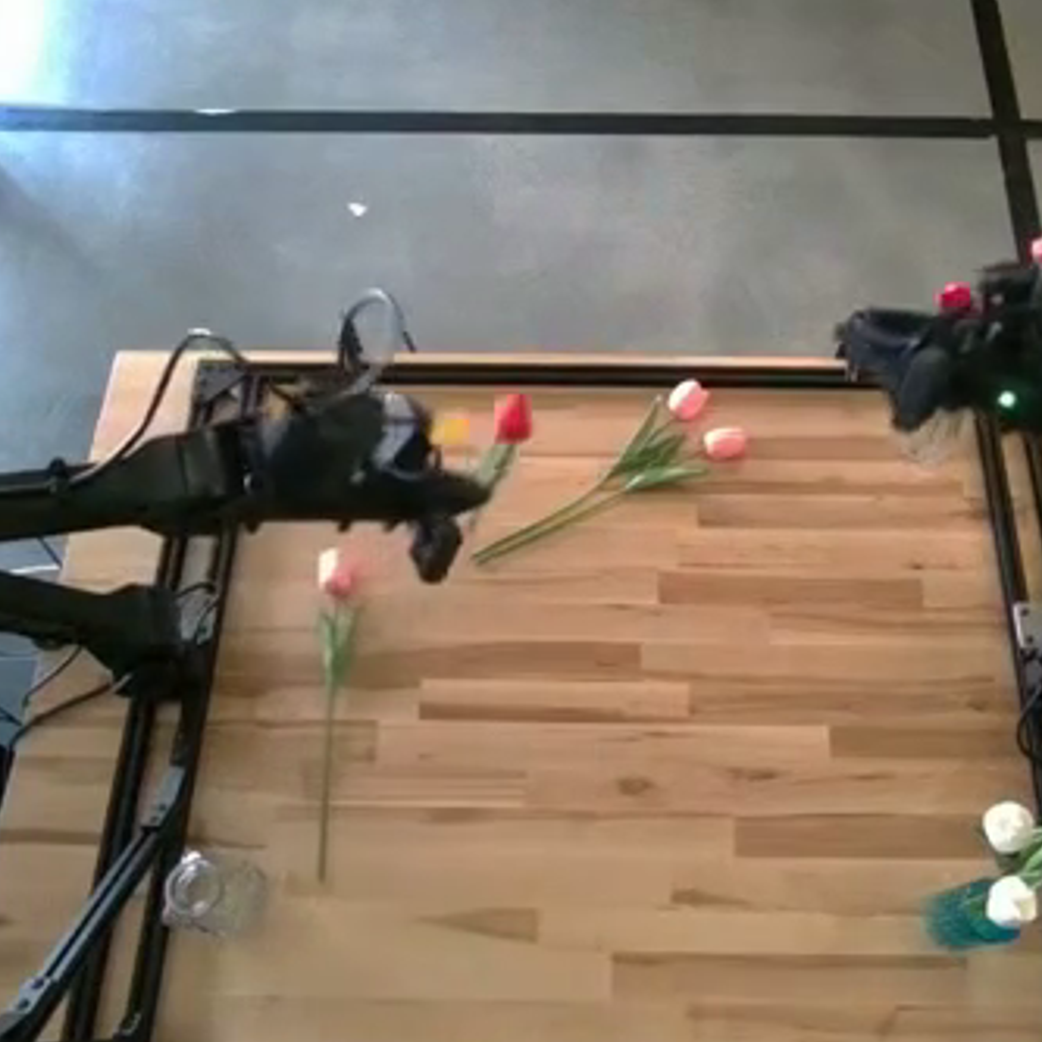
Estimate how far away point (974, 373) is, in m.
0.714
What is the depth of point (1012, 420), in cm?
71.5
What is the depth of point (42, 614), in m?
0.823
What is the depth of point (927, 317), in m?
0.775
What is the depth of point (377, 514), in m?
0.828
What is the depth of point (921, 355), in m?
0.669
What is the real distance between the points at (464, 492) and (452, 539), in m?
0.098
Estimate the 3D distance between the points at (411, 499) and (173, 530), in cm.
18.8
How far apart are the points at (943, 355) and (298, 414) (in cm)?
45.0
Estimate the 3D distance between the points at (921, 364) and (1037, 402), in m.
0.098
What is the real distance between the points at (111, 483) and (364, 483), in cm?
18.4
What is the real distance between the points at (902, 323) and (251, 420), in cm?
51.2
